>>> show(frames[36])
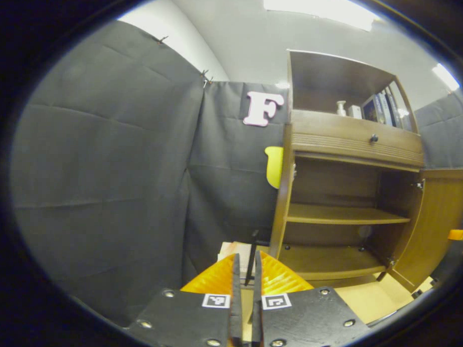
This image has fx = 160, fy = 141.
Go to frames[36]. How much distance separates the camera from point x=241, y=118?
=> Looks like 42.2 inches.
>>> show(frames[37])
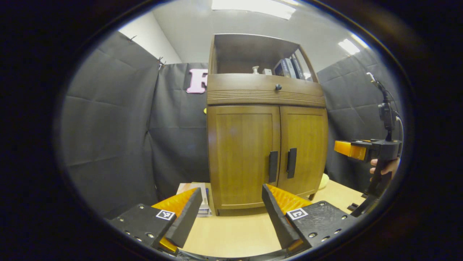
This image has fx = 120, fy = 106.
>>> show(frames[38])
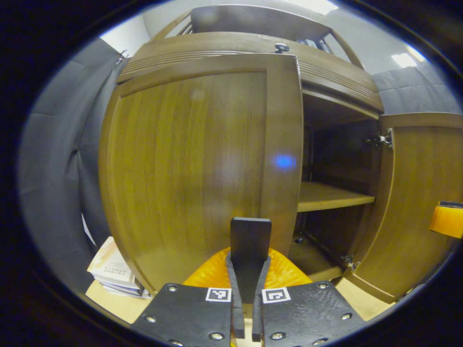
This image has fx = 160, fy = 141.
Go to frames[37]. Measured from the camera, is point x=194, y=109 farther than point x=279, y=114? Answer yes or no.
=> yes
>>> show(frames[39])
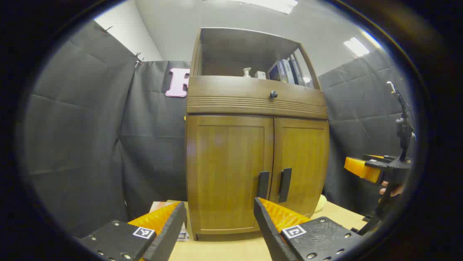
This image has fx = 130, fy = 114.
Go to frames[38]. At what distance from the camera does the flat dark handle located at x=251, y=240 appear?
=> Estimated at 4.3 inches.
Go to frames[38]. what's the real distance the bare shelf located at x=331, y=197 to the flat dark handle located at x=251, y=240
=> 10.7 inches
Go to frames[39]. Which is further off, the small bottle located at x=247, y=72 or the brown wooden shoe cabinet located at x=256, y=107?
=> It would be the small bottle.
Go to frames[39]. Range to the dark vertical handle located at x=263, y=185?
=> Depth: 15.7 inches.
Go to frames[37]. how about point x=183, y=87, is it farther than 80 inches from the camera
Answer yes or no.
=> no
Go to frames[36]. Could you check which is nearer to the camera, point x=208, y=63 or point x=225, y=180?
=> That's point x=225, y=180.
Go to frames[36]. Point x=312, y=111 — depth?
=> Around 17.4 inches.
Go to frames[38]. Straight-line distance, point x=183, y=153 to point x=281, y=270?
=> That's roughly 5.6 inches.
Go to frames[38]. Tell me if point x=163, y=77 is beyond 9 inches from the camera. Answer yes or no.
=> no
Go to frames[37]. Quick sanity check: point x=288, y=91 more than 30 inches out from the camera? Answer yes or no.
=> no
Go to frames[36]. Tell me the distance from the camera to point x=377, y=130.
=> 14.2 inches from the camera.
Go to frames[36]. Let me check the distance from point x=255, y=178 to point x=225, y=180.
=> It comes to 7.6 inches.
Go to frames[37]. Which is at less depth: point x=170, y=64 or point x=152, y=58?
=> Point x=152, y=58.
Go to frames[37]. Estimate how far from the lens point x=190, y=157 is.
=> The camera is 35.2 inches from point x=190, y=157.
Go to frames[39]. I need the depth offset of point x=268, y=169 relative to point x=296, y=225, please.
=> About 14.5 inches further away.
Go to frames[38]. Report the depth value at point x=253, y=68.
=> Approximately 5.0 inches.
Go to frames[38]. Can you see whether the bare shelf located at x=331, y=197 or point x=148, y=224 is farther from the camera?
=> The bare shelf located at x=331, y=197 is more distant.
